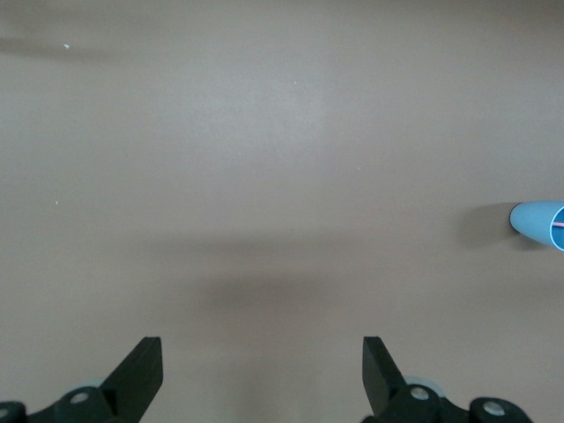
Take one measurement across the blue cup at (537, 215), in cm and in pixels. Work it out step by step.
Actual size ≈ 6.8 cm
Edges: (537, 201), (537, 241)
Size in the image = 241 − 201 = 40 px
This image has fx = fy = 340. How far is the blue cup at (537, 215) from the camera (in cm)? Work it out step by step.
Depth = focal length × actual size ÷ size in the image = 340 × 6.8 ÷ 40 = 57.8 cm
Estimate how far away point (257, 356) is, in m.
0.63
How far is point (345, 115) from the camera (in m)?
0.56
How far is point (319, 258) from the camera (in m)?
0.60
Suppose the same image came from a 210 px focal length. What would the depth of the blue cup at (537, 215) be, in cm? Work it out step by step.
Depth = focal length × actual size ÷ size in the image = 210 × 6.8 ÷ 40 = 35.7 cm
